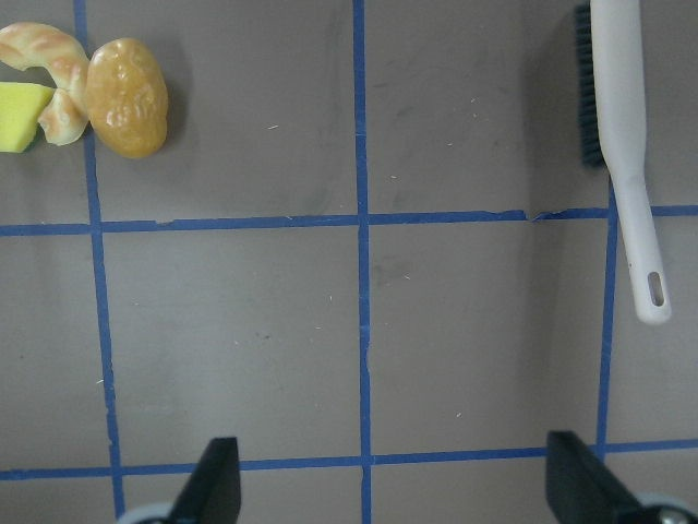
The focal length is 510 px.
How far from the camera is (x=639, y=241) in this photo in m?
0.405

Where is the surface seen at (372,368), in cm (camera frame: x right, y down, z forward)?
(2.1, 10.1, 49.0)

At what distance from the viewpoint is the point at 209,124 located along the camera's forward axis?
1.485ft

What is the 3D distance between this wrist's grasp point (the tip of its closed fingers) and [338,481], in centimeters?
38.1

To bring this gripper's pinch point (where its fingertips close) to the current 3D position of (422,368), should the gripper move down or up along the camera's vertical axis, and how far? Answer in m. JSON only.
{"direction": "down", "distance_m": 0.044}

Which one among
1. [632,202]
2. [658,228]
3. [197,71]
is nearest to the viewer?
[632,202]

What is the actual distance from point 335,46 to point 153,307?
0.950ft

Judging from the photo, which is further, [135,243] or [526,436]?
[526,436]

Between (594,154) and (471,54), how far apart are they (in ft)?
0.482

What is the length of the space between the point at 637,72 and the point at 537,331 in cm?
24.1

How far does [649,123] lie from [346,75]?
0.283 meters

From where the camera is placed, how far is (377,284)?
0.478 meters

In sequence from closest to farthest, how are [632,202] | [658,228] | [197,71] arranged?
1. [632,202]
2. [197,71]
3. [658,228]

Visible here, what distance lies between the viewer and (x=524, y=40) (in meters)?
0.451

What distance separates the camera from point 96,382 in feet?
1.579

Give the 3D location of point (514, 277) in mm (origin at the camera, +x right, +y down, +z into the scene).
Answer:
(156, 13, 482)

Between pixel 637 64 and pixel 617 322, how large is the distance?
23.6 centimetres

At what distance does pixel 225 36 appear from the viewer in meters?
0.442

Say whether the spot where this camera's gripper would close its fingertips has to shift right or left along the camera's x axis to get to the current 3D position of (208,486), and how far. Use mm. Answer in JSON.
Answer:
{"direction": "left", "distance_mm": 46}

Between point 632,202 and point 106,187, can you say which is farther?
point 106,187

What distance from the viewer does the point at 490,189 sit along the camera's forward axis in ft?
1.540

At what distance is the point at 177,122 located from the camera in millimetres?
452

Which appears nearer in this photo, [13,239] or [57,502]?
[13,239]

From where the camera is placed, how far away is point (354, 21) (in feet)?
1.455

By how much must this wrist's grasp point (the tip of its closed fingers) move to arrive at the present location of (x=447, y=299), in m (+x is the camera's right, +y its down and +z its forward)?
(0.081, -0.024, 0.322)

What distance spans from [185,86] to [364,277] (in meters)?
0.234

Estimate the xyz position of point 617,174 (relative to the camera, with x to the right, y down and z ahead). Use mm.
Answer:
(222, -74, 419)
